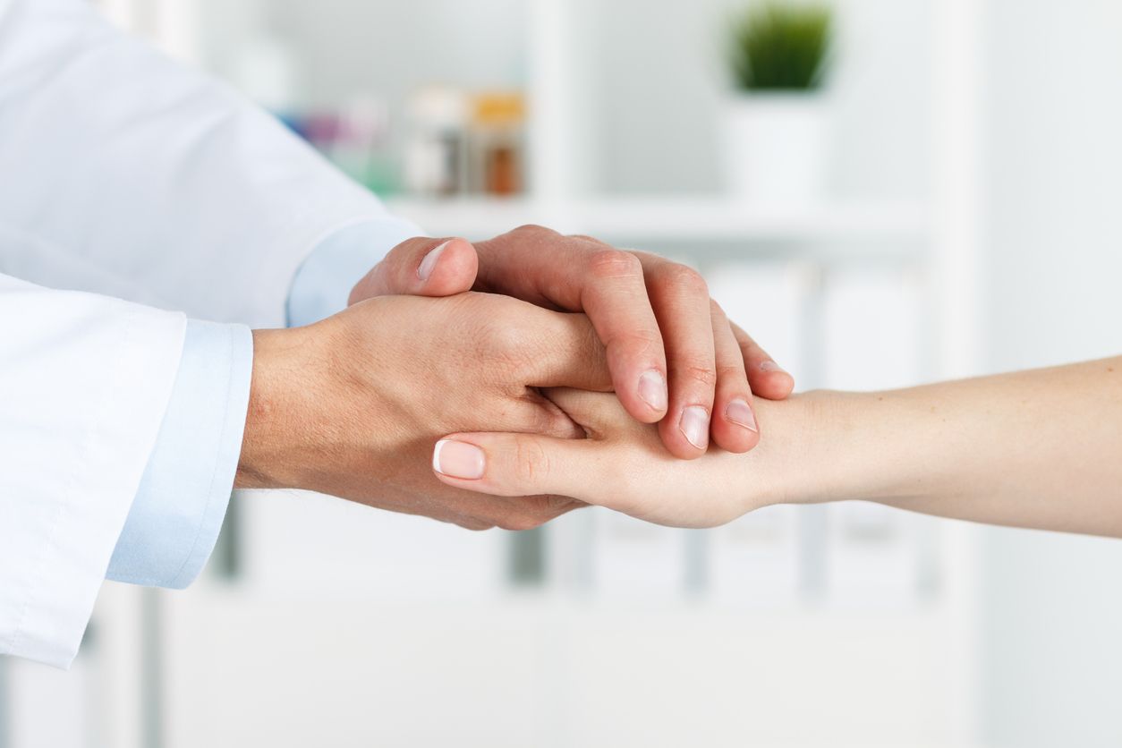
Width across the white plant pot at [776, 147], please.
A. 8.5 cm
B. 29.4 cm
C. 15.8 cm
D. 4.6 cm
A
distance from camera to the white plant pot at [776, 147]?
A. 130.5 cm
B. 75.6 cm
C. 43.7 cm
A
